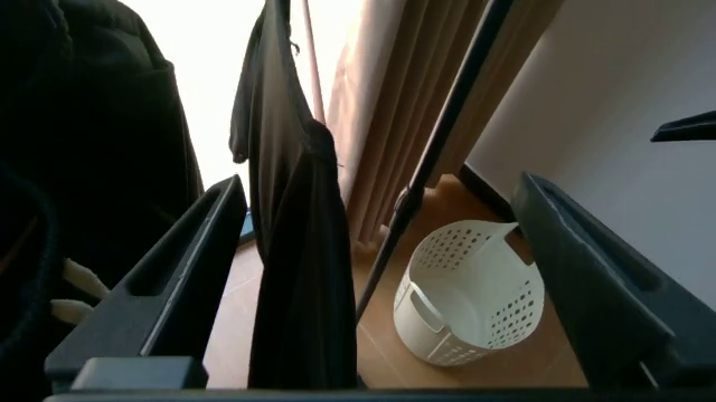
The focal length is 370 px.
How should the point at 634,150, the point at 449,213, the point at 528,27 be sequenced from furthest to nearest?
1. the point at 449,213
2. the point at 634,150
3. the point at 528,27

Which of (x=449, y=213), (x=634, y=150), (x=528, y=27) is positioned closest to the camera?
(x=528, y=27)

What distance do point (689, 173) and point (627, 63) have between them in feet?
1.246

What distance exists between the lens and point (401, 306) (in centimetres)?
110.5

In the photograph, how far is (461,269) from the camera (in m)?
1.299

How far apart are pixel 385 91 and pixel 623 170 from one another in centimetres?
93.1

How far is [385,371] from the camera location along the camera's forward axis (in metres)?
1.134

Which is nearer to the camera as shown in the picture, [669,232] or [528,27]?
[528,27]

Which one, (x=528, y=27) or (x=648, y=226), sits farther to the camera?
(x=648, y=226)

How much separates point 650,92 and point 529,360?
93.0 centimetres

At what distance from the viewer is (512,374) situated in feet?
3.892

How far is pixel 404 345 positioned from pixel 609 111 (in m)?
1.021

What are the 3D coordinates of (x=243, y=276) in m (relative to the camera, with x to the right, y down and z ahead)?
(-0.396, 0.267, 1.277)

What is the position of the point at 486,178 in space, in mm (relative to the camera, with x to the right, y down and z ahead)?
(592, -104, 1637)

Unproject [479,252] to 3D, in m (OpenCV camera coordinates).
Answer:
(0.423, 0.178, 1.233)

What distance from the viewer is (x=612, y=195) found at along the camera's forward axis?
4.129ft

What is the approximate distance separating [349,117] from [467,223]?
560mm

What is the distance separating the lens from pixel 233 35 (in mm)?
888

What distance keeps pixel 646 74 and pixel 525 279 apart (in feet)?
2.327

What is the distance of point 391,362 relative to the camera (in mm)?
1155

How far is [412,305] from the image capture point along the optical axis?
99.5 centimetres

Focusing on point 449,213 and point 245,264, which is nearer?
point 245,264

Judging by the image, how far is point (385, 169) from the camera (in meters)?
1.051
